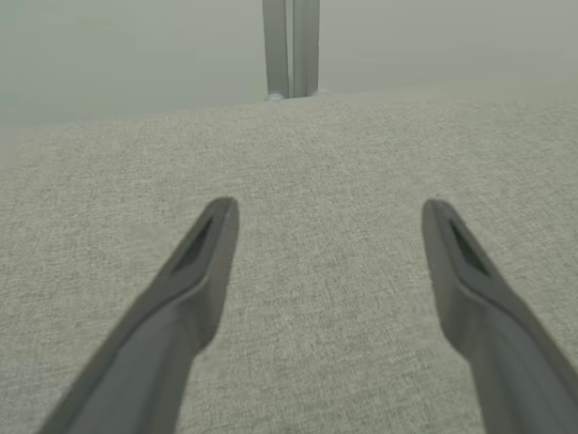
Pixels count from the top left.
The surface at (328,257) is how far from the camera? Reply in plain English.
Maybe 212 millimeters.

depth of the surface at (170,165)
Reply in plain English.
Its depth is about 284 millimeters.

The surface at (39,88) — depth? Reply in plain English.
Roughly 621 millimeters from the viewpoint.

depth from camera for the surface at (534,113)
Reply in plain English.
335 millimeters, roughly.

